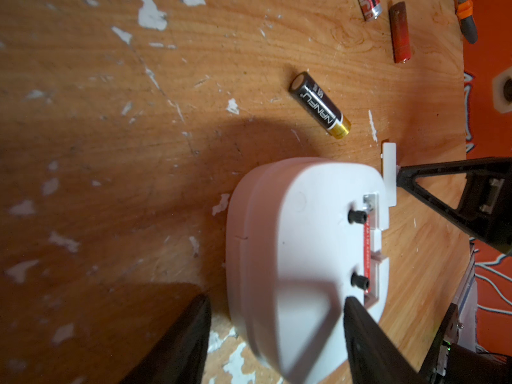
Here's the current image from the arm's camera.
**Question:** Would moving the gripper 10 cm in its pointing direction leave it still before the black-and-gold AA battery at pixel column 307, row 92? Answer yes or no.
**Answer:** no

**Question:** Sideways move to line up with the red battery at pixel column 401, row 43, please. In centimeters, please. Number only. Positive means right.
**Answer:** +12.0

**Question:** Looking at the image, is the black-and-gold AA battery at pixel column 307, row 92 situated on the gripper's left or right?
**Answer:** right

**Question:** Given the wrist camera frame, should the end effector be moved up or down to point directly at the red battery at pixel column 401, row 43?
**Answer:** up

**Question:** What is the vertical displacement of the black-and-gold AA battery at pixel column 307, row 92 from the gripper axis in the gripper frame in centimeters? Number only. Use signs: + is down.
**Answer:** -7.7

